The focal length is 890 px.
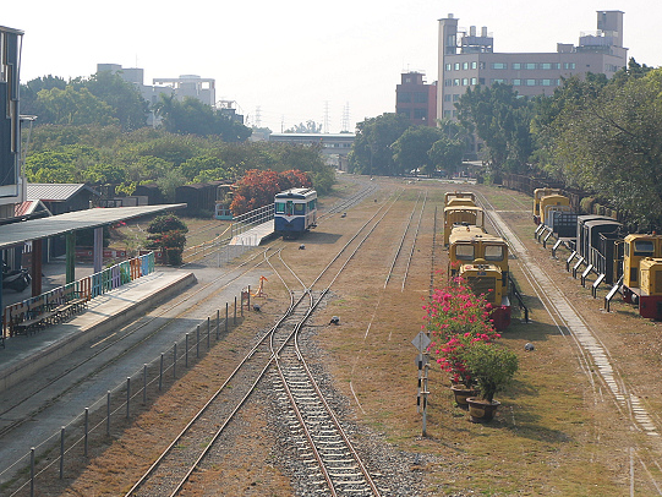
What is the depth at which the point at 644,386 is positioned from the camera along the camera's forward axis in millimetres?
25985

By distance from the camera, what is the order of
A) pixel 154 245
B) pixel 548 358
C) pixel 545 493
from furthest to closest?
pixel 154 245, pixel 548 358, pixel 545 493

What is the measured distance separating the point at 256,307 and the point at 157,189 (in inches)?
1550

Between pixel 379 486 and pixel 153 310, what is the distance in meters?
21.1

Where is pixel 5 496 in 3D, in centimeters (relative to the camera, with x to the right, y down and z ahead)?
(-582, 443, 1606)

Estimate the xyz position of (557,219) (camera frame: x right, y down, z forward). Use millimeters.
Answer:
(15457, -1978, 61048)

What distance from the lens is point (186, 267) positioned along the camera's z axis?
161ft

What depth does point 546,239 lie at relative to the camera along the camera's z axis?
63.1 m

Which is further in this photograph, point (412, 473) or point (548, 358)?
point (548, 358)

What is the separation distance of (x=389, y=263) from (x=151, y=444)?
3308cm

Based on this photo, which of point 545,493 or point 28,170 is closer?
point 545,493

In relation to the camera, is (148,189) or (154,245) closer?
(154,245)

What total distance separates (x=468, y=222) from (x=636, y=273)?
42.9 feet

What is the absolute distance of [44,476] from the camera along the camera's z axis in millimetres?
17221

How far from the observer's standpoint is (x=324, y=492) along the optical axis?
17.0m

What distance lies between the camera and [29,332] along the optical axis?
2941cm

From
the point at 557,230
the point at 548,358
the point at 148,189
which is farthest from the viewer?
the point at 148,189

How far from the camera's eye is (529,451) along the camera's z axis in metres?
20.0

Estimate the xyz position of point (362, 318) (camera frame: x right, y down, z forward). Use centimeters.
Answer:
(126, 279, 3560)

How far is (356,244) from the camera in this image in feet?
201

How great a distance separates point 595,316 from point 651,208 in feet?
40.0

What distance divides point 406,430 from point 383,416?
1.28 meters

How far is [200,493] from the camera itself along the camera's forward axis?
54.9ft
